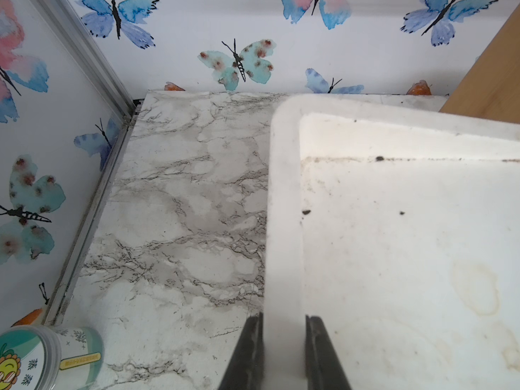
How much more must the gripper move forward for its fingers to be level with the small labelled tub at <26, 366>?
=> 72 millimetres
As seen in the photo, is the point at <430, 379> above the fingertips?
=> No
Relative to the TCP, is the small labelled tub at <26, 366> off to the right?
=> No
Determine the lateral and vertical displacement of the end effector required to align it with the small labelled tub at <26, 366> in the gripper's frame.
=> 248 millimetres to the left and 160 millimetres down
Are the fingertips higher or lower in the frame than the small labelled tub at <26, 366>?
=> Higher
